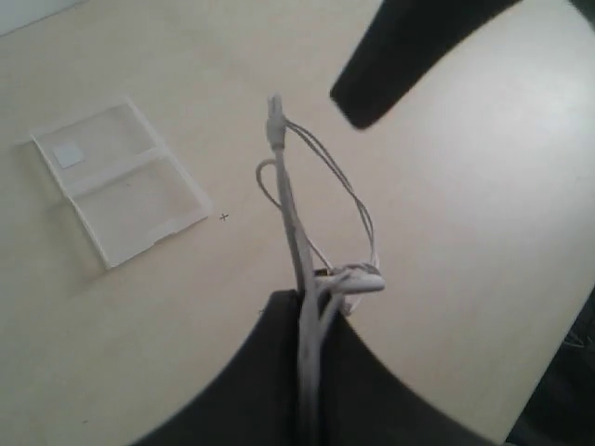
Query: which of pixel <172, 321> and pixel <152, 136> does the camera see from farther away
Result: Pixel <152, 136>
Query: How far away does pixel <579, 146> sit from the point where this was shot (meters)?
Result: 0.578m
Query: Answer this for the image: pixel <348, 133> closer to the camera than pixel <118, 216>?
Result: No
